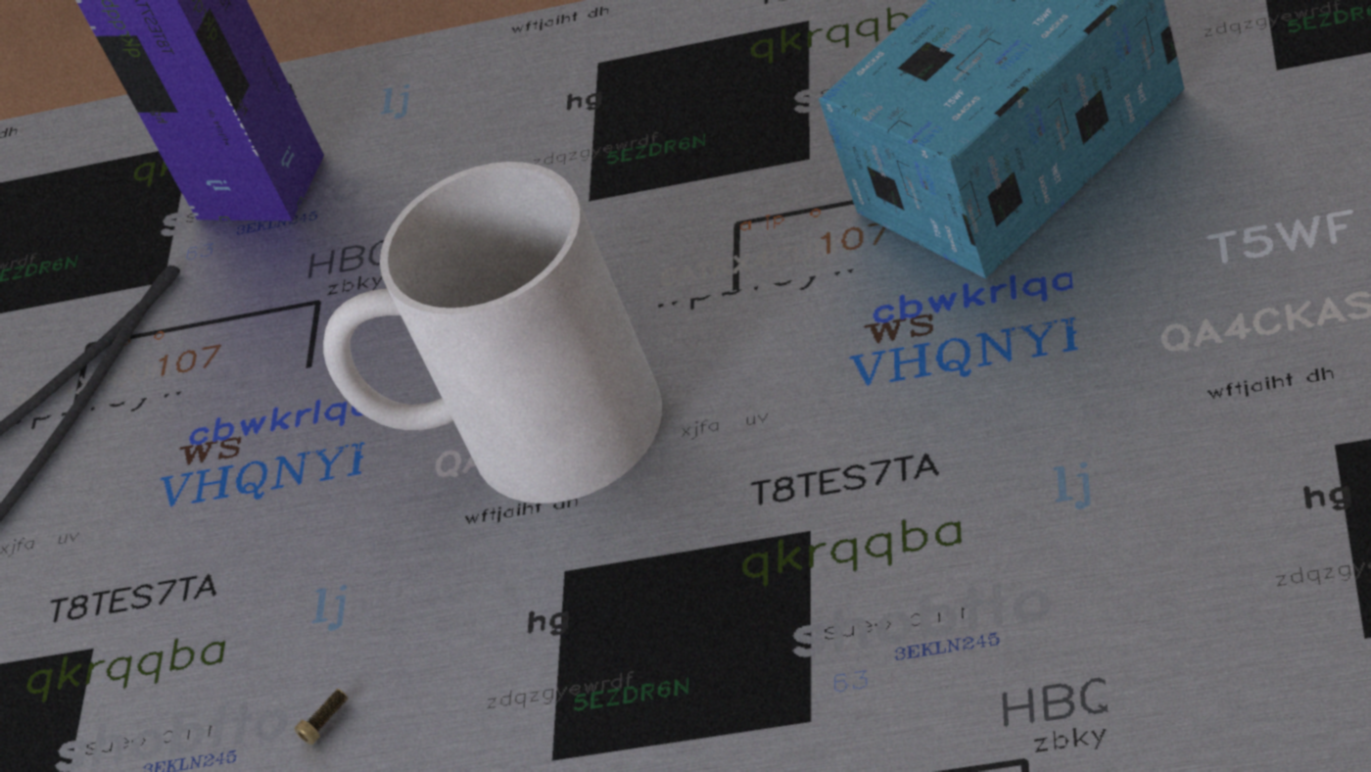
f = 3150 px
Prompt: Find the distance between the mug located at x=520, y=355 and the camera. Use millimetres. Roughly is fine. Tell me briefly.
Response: Maybe 1133 mm.

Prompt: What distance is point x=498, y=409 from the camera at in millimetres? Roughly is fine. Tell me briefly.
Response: It's roughly 1154 mm from the lens.

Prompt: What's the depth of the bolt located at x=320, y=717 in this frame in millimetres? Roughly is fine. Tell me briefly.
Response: Approximately 1142 mm.

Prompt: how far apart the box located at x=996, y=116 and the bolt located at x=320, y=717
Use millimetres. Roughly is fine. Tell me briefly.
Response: Somewhere around 333 mm.

